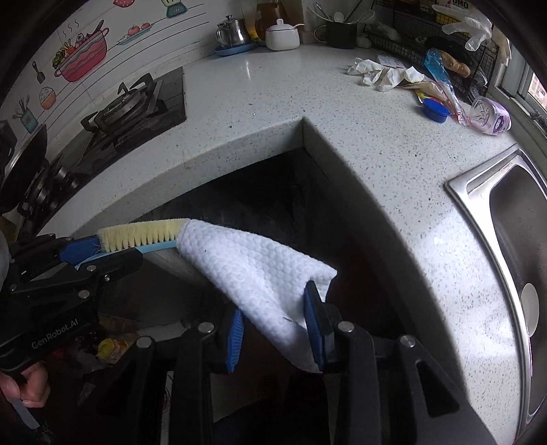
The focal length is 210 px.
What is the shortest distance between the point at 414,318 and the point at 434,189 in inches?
4.79

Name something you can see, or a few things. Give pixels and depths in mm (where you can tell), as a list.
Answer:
- wire rack (444, 45)
- white cloth (253, 267): 106 mm
- blue lid (434, 109)
- trash (403, 77): 212 mm
- clear purple-labelled container (491, 114)
- sink (513, 239)

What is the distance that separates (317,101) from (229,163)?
0.471ft

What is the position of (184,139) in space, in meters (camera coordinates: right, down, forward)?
(-0.115, -0.121, 0.230)

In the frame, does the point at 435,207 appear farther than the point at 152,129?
No

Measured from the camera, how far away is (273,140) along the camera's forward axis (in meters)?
0.233

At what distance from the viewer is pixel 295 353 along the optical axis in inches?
3.39

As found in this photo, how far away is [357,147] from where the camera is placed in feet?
0.606

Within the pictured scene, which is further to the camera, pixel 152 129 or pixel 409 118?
pixel 152 129

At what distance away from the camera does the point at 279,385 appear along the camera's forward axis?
2.258 feet

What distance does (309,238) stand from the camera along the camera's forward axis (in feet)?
1.635

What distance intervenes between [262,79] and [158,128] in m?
0.191

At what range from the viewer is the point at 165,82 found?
0.362 m

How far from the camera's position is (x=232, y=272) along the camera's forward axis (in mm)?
100

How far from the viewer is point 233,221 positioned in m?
0.480

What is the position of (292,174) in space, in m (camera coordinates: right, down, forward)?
(0.038, -0.118, 0.406)

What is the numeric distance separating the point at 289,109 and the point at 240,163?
94 mm

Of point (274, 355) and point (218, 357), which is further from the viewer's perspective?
point (274, 355)
